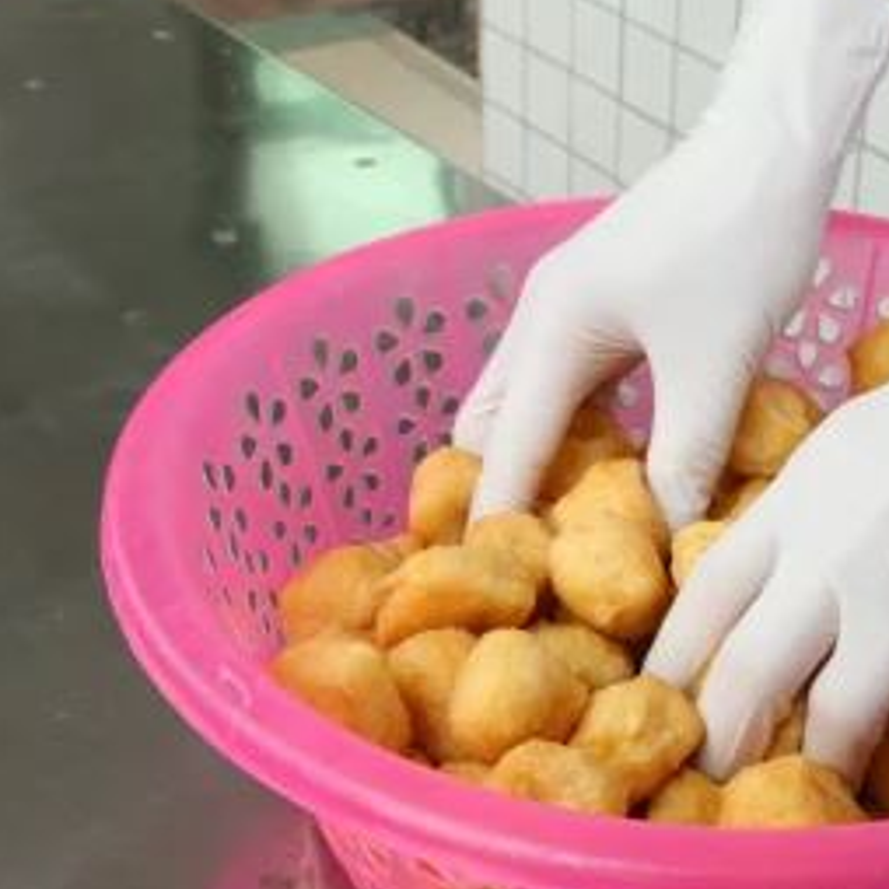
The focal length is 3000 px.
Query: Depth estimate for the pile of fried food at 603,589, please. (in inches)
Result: Roughly 39.3 in from the viewpoint.
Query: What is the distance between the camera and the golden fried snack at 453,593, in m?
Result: About 0.979 m.
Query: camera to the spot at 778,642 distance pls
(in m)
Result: About 0.952 m from the camera.
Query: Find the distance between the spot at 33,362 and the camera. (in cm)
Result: The camera is 127.6 cm from the spot at 33,362.
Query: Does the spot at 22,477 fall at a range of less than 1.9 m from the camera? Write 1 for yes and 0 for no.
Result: 1
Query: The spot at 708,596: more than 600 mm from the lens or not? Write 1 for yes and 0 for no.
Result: 1
